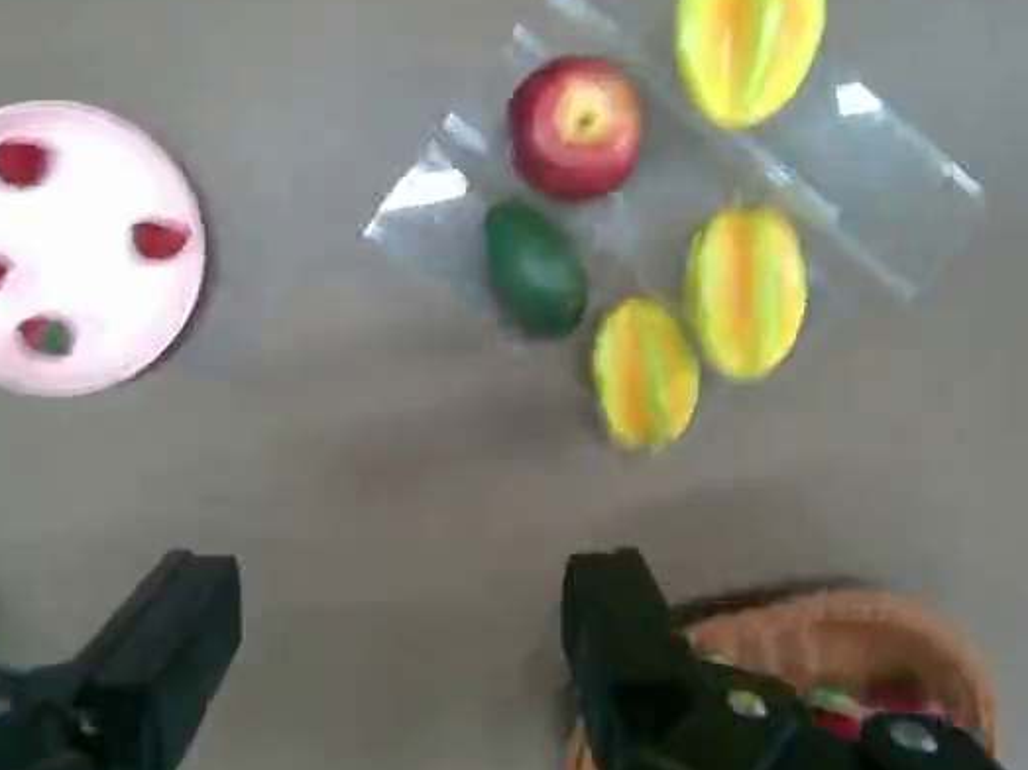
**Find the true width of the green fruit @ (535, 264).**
Approximately 6.0 cm.

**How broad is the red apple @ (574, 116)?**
Approximately 7.0 cm.

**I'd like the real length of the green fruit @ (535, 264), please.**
Approximately 9.6 cm.

